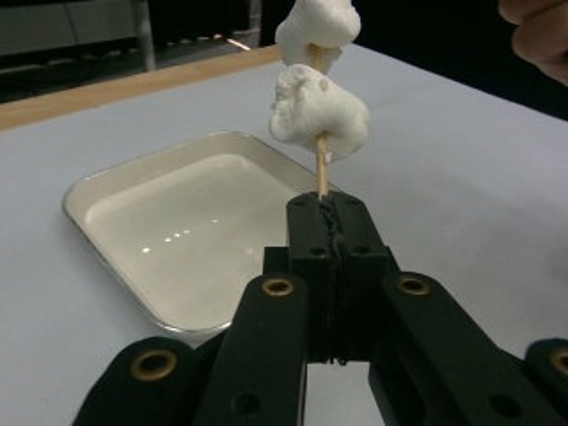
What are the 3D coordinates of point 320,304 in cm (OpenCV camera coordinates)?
(0.8, 1.9, 8.0)

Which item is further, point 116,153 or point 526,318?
point 116,153

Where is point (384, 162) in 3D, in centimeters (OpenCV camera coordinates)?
(8.8, -4.5, 33.9)

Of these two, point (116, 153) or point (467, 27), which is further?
point (467, 27)

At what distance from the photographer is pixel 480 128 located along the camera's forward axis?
0.410 meters

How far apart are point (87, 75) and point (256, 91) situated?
5.781ft

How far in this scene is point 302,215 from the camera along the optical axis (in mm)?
97

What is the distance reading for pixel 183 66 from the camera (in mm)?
515

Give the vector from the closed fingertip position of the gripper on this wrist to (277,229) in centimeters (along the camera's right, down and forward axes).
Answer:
(-1.4, 0.4, 14.5)

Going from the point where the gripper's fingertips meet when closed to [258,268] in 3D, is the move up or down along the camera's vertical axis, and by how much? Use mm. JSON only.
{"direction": "down", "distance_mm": 26}

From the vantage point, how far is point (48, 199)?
10.39 inches

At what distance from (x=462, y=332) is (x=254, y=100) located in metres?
0.379

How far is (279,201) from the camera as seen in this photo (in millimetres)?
282

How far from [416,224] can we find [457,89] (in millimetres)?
296

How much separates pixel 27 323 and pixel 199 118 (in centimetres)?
23.5

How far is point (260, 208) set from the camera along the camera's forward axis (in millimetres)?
274

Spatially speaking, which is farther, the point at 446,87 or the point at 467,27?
the point at 467,27

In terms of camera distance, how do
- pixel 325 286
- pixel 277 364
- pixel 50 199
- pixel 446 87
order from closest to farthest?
pixel 277 364 < pixel 325 286 < pixel 50 199 < pixel 446 87

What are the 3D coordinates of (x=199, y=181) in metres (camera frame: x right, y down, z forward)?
(-0.063, -0.023, 0.291)

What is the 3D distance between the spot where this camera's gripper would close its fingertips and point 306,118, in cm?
4.2

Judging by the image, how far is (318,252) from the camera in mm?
82

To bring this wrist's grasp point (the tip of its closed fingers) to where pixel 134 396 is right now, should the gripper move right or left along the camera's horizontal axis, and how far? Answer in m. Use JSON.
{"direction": "left", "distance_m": 0.030}

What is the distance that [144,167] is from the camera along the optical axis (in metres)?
0.280

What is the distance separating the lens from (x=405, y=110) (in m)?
0.425

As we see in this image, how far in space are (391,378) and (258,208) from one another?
209mm

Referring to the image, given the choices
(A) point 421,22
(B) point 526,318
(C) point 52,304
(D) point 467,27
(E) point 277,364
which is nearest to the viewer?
(E) point 277,364

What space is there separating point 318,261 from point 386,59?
543 mm
